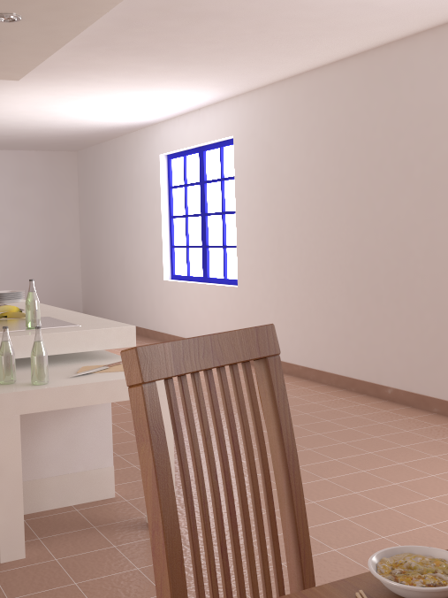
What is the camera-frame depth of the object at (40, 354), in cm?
313.8
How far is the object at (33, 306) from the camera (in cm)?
373.8
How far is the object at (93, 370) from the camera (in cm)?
339.5
